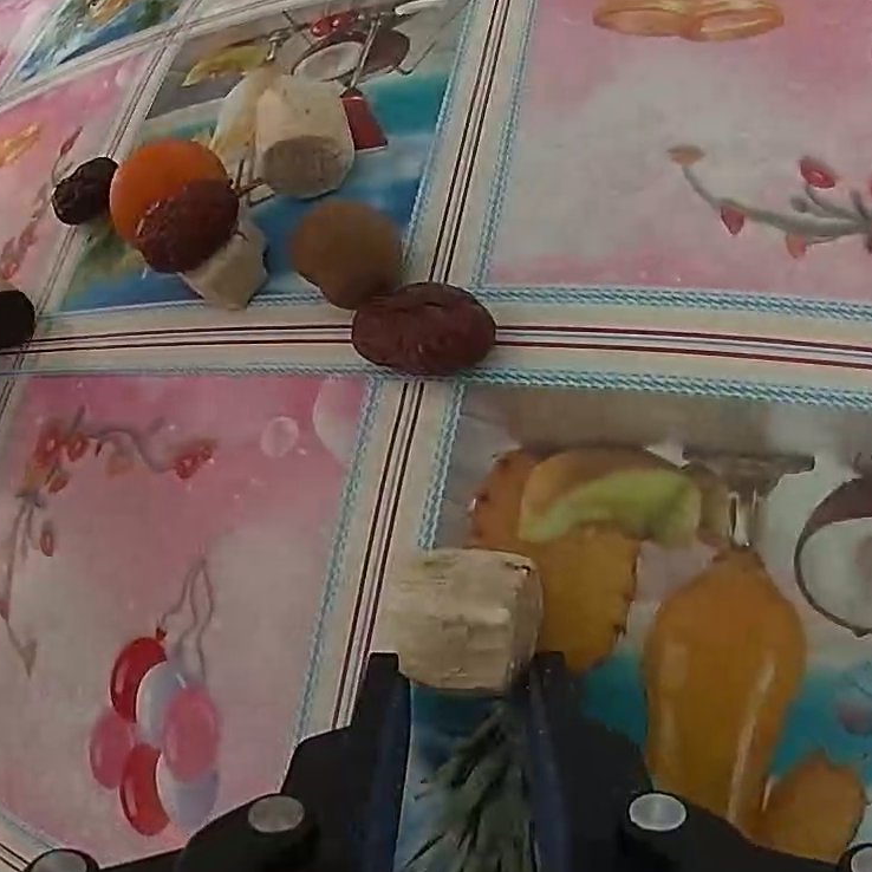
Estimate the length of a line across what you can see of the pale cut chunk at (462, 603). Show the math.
Actual size ≈ 2.4 cm
Edge pixels: (444, 690), (475, 549)
Apparent size = √((475 - 444)² + (690 - 549)²) = 144 px
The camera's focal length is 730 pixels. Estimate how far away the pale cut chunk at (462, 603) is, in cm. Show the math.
Depth = focal length · actual size / apparent size = 730 · 2.4 / 144 = 12.2 cm
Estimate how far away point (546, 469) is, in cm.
14.1
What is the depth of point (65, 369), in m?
0.20
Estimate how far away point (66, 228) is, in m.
0.22
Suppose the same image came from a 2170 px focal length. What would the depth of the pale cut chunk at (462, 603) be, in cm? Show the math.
Depth = focal length · actual size / apparent size = 2170 · 2.4 / 144 = 36.2 cm
